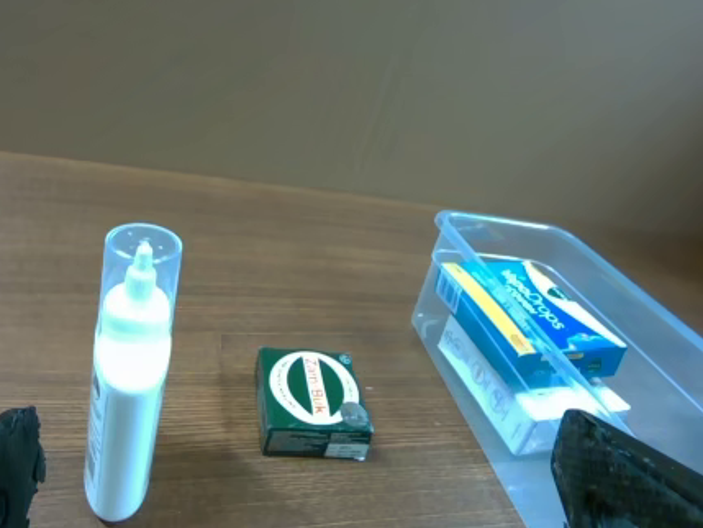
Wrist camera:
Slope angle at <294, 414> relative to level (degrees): 11
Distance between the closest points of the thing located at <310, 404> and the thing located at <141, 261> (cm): 6.4
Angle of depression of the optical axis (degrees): 29
